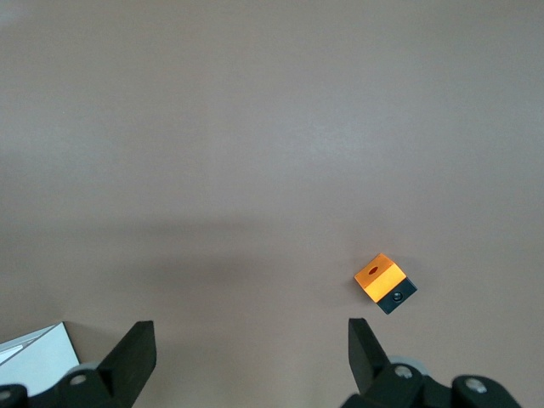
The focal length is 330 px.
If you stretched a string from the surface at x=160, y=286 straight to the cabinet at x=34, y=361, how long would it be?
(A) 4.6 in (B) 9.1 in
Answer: B
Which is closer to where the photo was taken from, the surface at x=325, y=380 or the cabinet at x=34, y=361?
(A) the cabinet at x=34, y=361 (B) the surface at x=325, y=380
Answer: A
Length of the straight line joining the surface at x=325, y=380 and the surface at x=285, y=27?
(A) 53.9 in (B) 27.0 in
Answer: B
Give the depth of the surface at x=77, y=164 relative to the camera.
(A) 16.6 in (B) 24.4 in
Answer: B
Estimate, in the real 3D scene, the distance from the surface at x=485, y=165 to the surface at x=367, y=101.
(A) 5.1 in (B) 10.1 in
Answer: B
